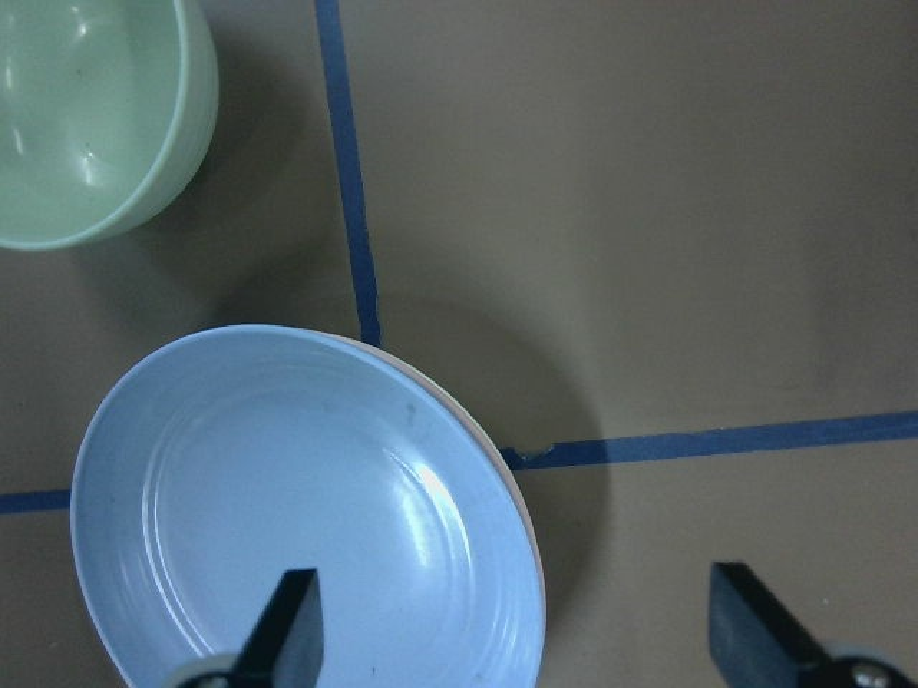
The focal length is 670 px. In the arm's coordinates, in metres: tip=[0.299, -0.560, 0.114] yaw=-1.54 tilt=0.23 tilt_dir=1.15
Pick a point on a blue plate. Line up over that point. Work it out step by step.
Blue plate: at (256, 452)
Spot straight below the gripper: (551, 481)
Error right in the picture ≈ -0.126 m
Error up in the picture ≈ 0.012 m
Picture right, in the arm's axes = (cos(yaw), sin(yaw)) = (cos(-1.54), sin(-1.54)) = (0.031, -1.000)
Picture up, in the arm's axes = (-sin(yaw), cos(yaw)) = (1.000, 0.031)
Move = error right × picture right + error up × picture up = -0.126 × (0.031, -1.000) + 0.012 × (1.000, 0.031) = (0.008, 0.126) m
Target = tip + move = (0.299, -0.560) + (0.008, 0.126) = (0.307, -0.434) m
Distance to move = √(0.008² + 0.126²) = 0.126 m
Lined up already (within 0.02 m)? 0.126 ≥ 0.02, so no
